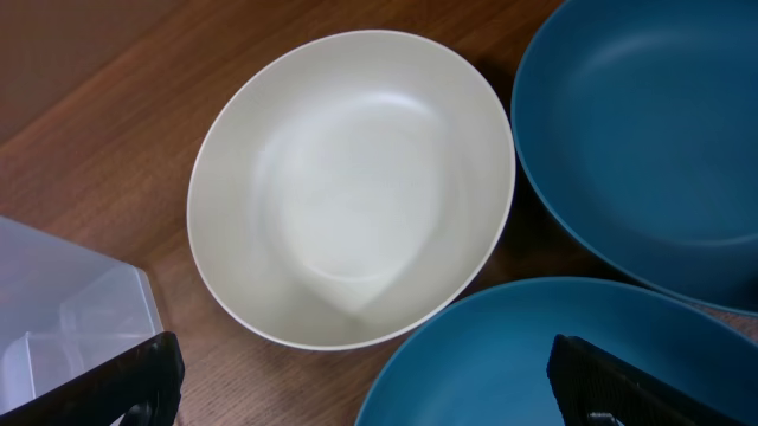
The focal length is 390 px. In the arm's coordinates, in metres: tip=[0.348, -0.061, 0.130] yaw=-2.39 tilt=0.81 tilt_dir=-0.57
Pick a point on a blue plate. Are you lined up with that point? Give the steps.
Blue plate: at (464, 376)
Spot straight below the gripper: (427, 352)
Error right in the image ≈ 0.016 m
Error up in the image ≈ -0.012 m
Image right, in the arm's axes = (cos(yaw), sin(yaw)) = (cos(-2.39), sin(-2.39)) = (-0.731, -0.683)
Image up, in the arm's axes = (-sin(yaw), cos(yaw)) = (0.683, -0.731)
Move = error right × image right + error up × image up = 0.016 × (-0.731, -0.683) + (-0.012) × (0.683, -0.731) = (-0.020, -0.002) m
Target = tip + move = (0.348, -0.061) + (-0.020, -0.002) = (0.328, -0.063) m
Length of the move = √((-0.020)² + (-0.002)²) = 0.02010 m
Lined up (within 0.02 m)? 0.02010 ≥ 0.02, so no
